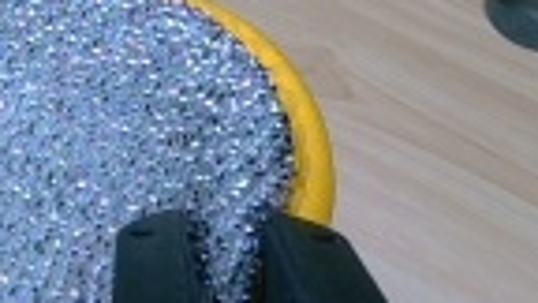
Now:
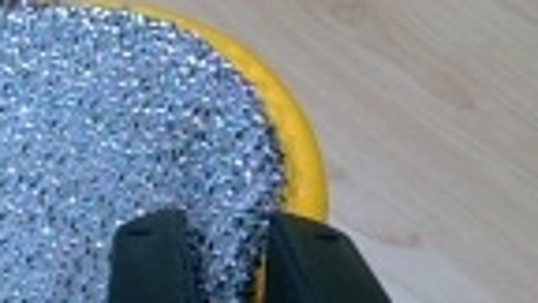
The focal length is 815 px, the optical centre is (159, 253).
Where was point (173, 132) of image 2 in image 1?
moved
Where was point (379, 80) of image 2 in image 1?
hidden
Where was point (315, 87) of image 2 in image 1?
hidden
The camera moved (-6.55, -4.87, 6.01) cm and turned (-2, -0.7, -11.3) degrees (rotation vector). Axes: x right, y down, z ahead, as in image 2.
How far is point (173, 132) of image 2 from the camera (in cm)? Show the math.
Same point in image 1: it moved, so can't triangulate
Estimated depth ≈ 14.0 cm
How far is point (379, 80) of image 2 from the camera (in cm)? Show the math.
Same point in image 1: hidden, so can't triangulate
Estimated depth ≈ 29.5 cm
